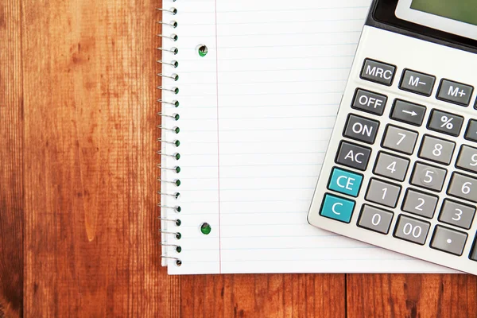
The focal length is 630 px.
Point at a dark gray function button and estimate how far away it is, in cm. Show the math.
Position in the image: (369, 102)
Edges: (354, 98), (385, 106)
Apparent span = √((385 - 354)² + (106 - 98)²) = 32 px
Physical span ≈ 1.9 cm
Depth = focal length × physical span / apparent span = 630 × 1.9 / 32 = 37.4 cm
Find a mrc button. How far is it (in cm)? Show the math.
Position in the image: (378, 72)
Edges: (362, 67), (393, 76)
Apparent span = √((393 - 362)² + (76 - 67)²) = 32 px
Physical span ≈ 1.9 cm
Depth = focal length × physical span / apparent span = 630 × 1.9 / 32 = 37.4 cm
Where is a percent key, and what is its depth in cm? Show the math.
Position in the image: (445, 122)
Edges: (430, 118), (461, 127)
Apparent span = √((461 - 430)² + (127 - 118)²) = 32 px
Physical span ≈ 1.9 cm
Depth = focal length × physical span / apparent span = 630 × 1.9 / 32 = 37.4 cm
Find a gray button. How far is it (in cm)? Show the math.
Position in the image: (448, 240)
Edges: (432, 235), (464, 245)
Apparent span = √((464 - 432)² + (245 - 235)²) = 34 px
Physical span ≈ 2.0 cm
Depth = focal length × physical span / apparent span = 630 × 2.0 / 34 = 37.1 cm
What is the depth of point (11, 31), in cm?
42.5
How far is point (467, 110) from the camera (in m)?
0.370
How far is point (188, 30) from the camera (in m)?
0.410
